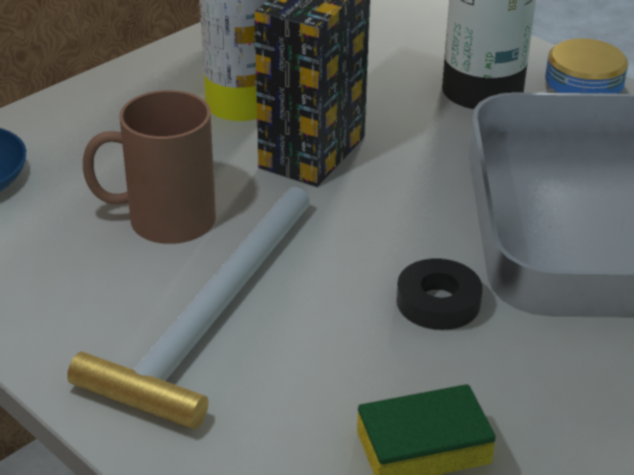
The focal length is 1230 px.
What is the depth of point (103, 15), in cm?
151.5
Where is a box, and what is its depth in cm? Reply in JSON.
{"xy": [310, 84], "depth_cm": 111.1}
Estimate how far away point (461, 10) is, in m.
1.237
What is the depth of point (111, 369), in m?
0.940
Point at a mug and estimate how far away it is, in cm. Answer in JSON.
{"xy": [162, 165], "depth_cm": 105.4}
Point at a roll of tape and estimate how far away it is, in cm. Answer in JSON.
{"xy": [439, 307], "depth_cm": 101.2}
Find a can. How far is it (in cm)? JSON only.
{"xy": [585, 67], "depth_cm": 129.3}
